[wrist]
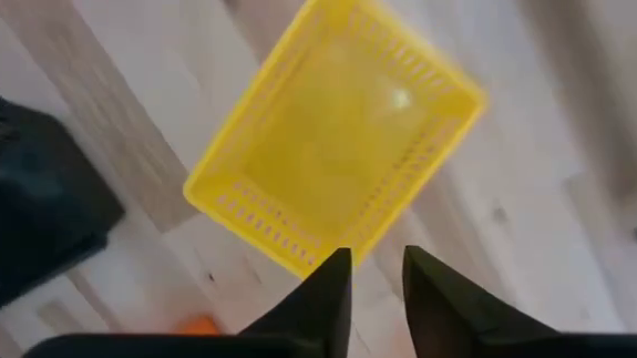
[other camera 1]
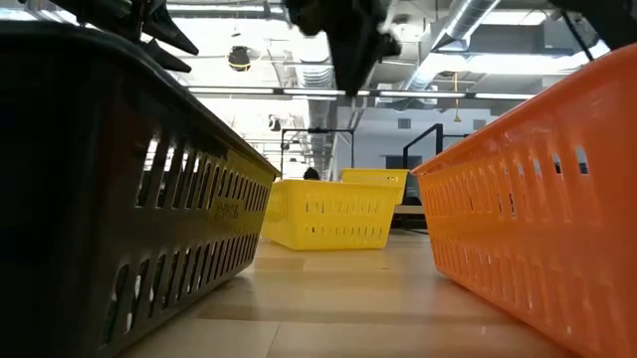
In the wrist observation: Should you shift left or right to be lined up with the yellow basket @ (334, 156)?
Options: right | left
left
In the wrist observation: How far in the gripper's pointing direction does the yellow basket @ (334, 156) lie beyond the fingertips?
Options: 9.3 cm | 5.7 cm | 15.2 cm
15.2 cm
